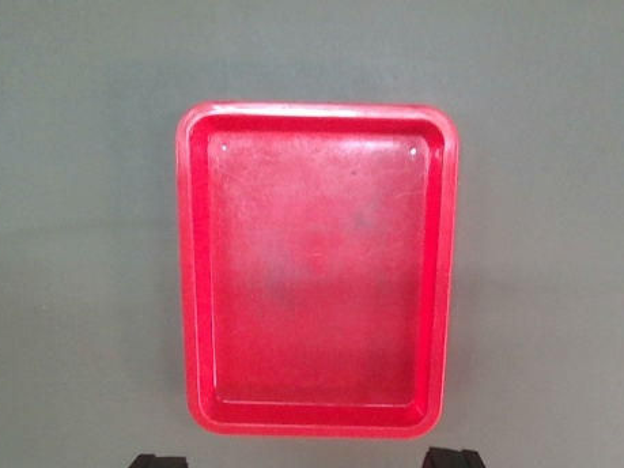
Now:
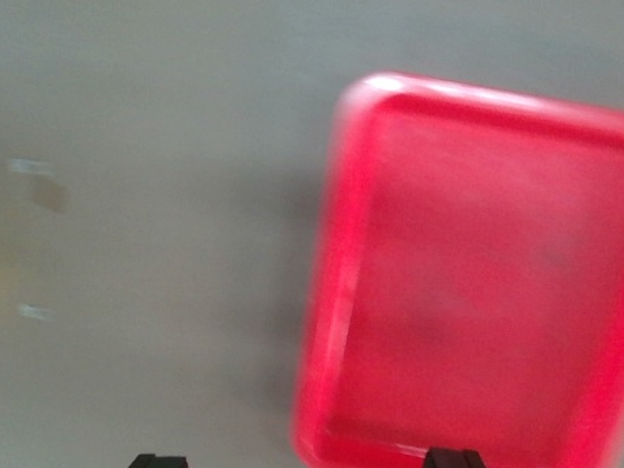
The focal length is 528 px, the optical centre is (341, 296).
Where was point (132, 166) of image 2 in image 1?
[26, 205]
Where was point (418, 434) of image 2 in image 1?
[293, 385]
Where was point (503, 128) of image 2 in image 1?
[300, 131]
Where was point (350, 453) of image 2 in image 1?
[239, 411]
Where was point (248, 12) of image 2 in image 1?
[97, 77]
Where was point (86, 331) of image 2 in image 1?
[6, 349]
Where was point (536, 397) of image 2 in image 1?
[378, 336]
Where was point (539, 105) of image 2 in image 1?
[320, 109]
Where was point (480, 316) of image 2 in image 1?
[318, 277]
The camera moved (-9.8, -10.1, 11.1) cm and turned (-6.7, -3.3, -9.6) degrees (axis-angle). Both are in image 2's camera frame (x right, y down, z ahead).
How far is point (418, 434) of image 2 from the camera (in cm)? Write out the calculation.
Same point in image 1: (293, 385)
Lens distortion: small
Corrected for the turn = (293, 385) rotated by (6.7, 3.3, 9.6) degrees = (315, 316)
Disparity in y = 316 − 434 = -118 px
Pixels from centre = 316 − 296 = 20 px
Depth = (focal length × move down − pixels from centre × move ahead) / disparity = (528 × (-10.1) − 20 × 11.1) / (-118) = (-5332.8 − 222) / (-118) = -5554.8 / (-118) = 47.1 cm
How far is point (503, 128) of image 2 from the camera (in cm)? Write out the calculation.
Same point in image 1: (300, 131)
Lens distortion: small
Corrected for the turn = (300, 131) rotated by (6.7, 3.3, 9.6) degrees = (364, 59)
Disparity in x = 364 − 503 = -139 px
Pixels from centre = 364 − 341 = 23 px
Depth = (focal length × move right − pixels from centre × move ahead) / disparity = (528 × (-9.8) − 23 × 11.1) / (-139) = (-5174.4 − 255.3) / (-139) = -5429.7 / (-139) = 39.1 cm
